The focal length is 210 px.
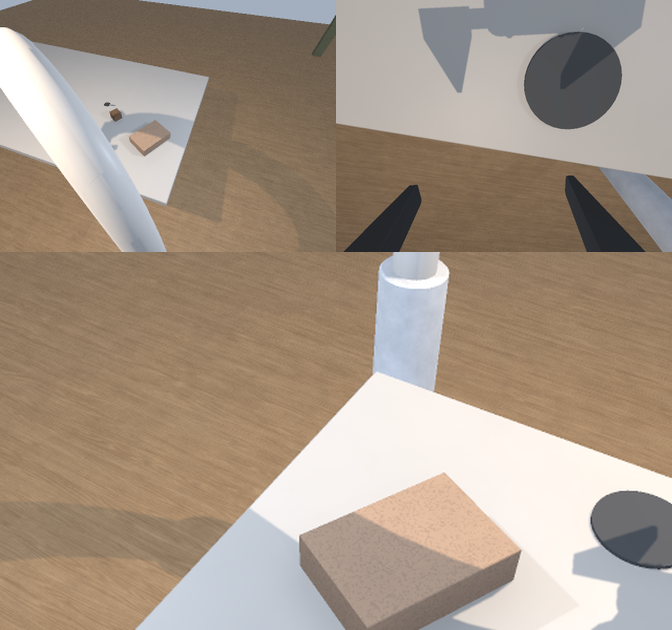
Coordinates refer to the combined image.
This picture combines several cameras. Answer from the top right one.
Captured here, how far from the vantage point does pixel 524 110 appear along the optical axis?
0.668ft

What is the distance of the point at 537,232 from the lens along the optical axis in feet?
3.856

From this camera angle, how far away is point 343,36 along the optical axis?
0.572 feet

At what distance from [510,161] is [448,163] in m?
0.282

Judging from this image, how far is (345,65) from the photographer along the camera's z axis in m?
0.184

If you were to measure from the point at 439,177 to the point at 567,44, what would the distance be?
964 millimetres

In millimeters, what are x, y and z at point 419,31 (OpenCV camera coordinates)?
(-69, -78, 174)

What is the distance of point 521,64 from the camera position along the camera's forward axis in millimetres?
186

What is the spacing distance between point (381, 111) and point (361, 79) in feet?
0.102

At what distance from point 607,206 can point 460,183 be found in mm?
765

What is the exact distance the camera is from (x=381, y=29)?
173 mm

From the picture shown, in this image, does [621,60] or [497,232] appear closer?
[621,60]

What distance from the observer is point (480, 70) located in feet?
0.615

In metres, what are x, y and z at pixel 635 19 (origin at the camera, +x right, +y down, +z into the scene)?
(0.112, -0.091, 0.173)

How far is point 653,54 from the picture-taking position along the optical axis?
185 millimetres
